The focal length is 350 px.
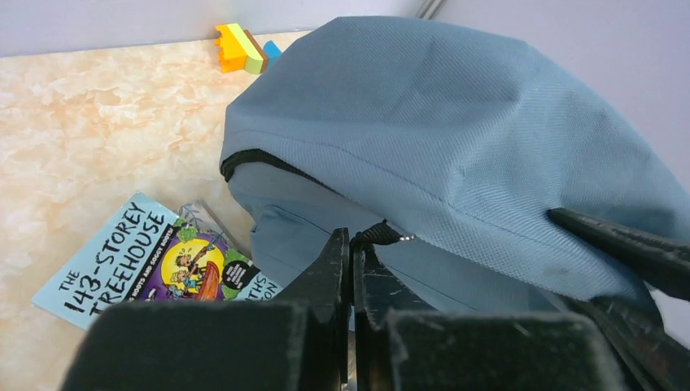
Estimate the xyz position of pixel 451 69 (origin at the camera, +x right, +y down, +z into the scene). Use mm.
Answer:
(42, -53, 148)

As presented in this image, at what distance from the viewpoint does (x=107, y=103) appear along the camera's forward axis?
0.446 meters

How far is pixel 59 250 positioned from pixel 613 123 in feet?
1.549

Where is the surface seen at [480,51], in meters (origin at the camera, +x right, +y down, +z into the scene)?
(0.054, -0.060, 0.145)

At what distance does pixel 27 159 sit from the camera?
1.253ft

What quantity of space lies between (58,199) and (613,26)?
2.787 ft

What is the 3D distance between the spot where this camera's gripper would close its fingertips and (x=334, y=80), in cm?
8.2

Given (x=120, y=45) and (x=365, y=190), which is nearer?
(x=365, y=190)

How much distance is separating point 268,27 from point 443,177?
59.6 centimetres

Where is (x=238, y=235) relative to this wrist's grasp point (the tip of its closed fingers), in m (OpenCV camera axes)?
(-0.143, 0.032, 0.296)

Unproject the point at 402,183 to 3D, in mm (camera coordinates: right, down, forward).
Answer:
(18, -4, 126)

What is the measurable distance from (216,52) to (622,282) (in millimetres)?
589

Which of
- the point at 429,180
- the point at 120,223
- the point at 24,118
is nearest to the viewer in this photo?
the point at 429,180

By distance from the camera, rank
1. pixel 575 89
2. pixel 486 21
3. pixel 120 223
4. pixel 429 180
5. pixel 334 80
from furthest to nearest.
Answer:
pixel 486 21, pixel 120 223, pixel 334 80, pixel 575 89, pixel 429 180

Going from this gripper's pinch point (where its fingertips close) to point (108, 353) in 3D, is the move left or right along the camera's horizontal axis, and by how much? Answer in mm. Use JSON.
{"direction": "left", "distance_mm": 21}

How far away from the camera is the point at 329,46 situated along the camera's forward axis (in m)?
0.182

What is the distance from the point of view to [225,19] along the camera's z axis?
550 mm

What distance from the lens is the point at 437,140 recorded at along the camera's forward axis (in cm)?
13.1

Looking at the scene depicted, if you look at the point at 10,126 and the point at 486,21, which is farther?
the point at 486,21

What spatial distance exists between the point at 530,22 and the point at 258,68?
534 millimetres

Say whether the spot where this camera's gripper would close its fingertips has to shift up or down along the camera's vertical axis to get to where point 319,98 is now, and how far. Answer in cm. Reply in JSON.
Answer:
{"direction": "up", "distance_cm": 6.8}

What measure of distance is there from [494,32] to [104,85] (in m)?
0.719

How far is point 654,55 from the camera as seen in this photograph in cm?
57.0

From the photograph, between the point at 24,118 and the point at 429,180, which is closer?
the point at 429,180

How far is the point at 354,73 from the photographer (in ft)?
0.559

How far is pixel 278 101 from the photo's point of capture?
0.630 feet

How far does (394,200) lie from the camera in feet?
0.411
